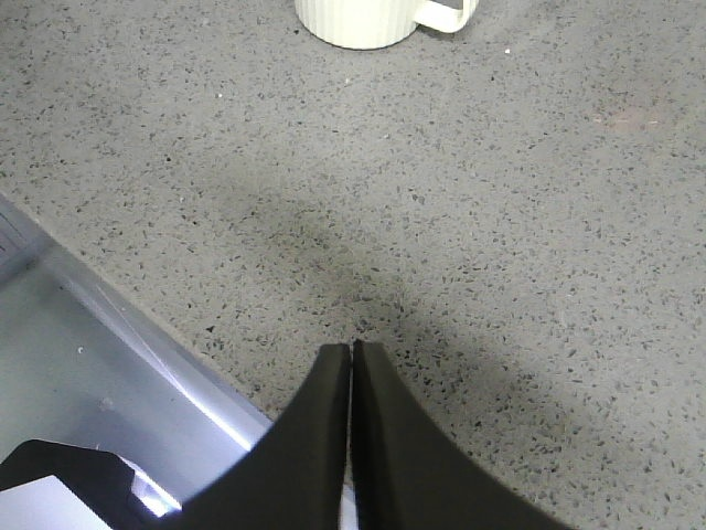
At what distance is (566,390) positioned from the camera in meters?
0.219

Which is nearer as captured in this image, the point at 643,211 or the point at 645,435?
the point at 645,435

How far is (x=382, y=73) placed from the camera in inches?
11.73

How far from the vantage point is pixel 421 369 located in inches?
8.69

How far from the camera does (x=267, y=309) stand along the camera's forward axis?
23.0cm

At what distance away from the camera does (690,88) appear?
0.995ft

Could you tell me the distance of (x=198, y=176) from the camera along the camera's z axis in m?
0.261

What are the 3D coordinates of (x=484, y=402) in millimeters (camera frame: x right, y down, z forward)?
(53, 59, 216)

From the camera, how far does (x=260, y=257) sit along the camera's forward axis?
0.793 feet

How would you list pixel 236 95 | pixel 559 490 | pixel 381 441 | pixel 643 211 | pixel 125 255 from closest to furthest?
pixel 381 441, pixel 559 490, pixel 125 255, pixel 643 211, pixel 236 95

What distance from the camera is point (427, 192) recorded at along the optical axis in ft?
0.859

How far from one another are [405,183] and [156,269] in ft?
0.399

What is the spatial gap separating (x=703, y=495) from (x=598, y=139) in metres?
0.168

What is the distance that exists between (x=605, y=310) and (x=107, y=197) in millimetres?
229

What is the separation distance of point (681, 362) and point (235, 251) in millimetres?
194

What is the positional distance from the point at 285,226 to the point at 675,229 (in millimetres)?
183

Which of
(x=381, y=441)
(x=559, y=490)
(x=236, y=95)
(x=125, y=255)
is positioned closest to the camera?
(x=381, y=441)

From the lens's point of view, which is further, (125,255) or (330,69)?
(330,69)

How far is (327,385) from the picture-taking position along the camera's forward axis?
9.3 cm

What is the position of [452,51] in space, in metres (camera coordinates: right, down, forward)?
(0.058, -0.113, 0.309)

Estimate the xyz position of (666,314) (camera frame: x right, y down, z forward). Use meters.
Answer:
(0.137, 0.027, 0.236)

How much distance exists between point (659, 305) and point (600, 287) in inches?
0.99
